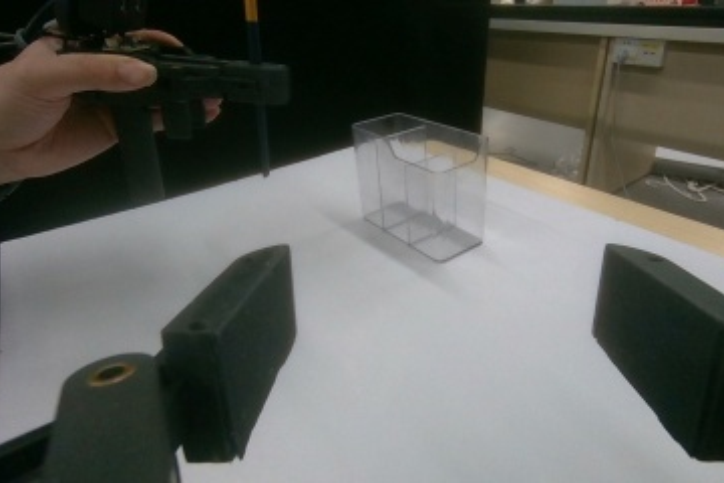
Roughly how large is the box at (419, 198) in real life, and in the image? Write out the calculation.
Physical size ≈ 13.0 cm
Edges: (419, 119), (419, 250)
Apparent size = 250 - 119 = 131 px
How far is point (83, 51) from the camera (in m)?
0.270
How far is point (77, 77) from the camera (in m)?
0.250
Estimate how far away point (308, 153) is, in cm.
111.7
